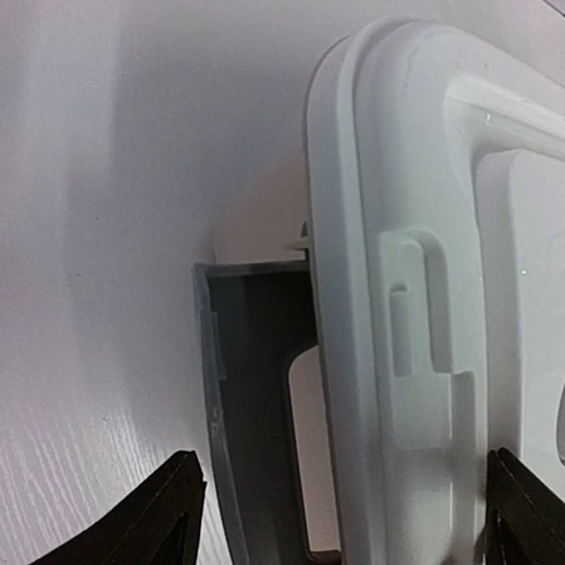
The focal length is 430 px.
Q1. In the wrist camera image, what side-to-side and up-down translation aligns the tool tip with the lid?
Options: right 3.5 cm and down 5.4 cm | right 3.5 cm and up 5.4 cm | left 3.5 cm and up 5.4 cm | left 3.5 cm and down 5.4 cm
A1. right 3.5 cm and up 5.4 cm

Q2. Approach-axis distance from fingertips to the lid, please.
Options: 1.3 cm | 2.7 cm
A2. 2.7 cm

